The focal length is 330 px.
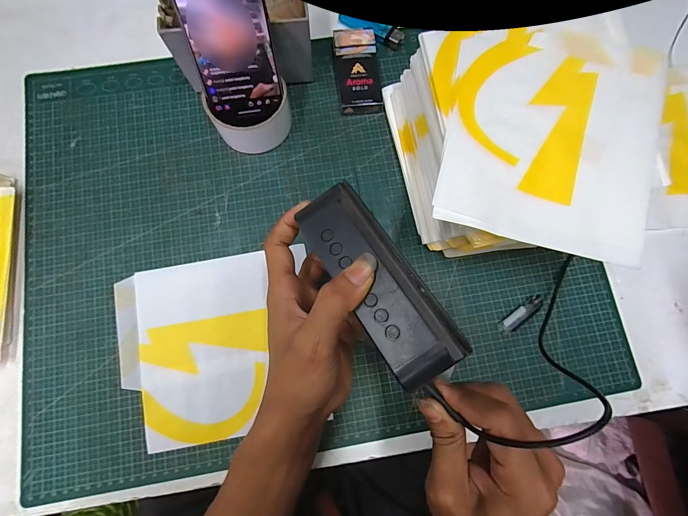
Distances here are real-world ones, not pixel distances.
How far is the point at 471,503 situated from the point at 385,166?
305 millimetres

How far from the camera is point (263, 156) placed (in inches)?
14.53

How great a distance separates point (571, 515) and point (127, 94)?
1331 mm

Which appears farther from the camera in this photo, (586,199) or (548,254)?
(548,254)

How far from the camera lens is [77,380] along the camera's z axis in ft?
1.048

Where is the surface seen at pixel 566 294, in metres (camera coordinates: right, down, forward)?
(0.234, 0.039, 0.345)

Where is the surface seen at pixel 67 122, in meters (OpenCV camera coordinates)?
(-0.311, -0.152, 0.369)

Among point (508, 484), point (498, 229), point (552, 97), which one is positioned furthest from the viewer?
point (552, 97)

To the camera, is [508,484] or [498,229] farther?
[498,229]

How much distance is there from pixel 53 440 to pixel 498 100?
1.683 feet

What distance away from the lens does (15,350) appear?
0.325m

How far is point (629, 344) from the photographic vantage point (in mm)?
338

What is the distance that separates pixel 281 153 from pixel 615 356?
1.346 ft

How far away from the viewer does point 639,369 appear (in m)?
0.334

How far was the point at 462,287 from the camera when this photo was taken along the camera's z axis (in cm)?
34.4

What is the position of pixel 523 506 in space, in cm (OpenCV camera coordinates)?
(9.8, 13.5, 17.9)

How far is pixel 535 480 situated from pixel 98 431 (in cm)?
36.4

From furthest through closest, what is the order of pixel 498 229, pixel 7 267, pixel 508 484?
pixel 7 267 → pixel 498 229 → pixel 508 484

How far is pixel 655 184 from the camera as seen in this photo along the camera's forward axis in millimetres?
280

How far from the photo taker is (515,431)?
0.184 metres

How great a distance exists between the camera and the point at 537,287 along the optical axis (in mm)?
344

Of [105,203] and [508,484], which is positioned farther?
[105,203]

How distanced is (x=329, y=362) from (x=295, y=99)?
0.316m
